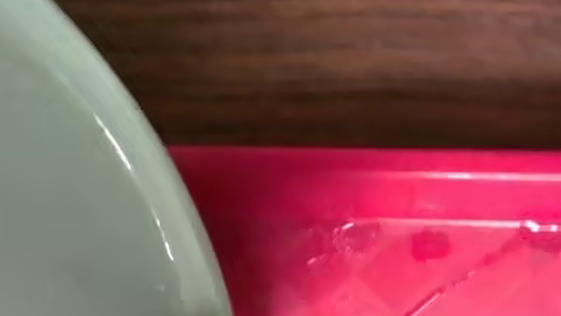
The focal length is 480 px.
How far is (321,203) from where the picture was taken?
0.101 meters

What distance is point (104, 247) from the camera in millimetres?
95

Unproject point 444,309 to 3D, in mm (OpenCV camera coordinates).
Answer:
(36, 34, 109)

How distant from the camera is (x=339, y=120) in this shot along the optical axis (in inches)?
4.33

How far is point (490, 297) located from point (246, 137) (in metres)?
0.065

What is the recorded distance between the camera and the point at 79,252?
0.317ft

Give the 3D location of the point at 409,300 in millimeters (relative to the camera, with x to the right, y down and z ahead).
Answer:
(29, 32, 109)

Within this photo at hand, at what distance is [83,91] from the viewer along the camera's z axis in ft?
0.283

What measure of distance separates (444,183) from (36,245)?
0.084 meters

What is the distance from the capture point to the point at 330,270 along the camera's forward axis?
10.9cm

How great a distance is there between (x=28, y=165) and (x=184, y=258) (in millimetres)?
36

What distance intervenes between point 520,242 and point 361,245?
0.109 feet

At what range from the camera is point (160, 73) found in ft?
0.364

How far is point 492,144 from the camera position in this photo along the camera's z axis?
10.8 cm

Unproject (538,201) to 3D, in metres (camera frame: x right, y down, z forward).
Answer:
(0.049, 0.009, 0.098)

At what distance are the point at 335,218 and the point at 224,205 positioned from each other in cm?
2.5

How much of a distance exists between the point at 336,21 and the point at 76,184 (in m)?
0.065

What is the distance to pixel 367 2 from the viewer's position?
0.356 ft
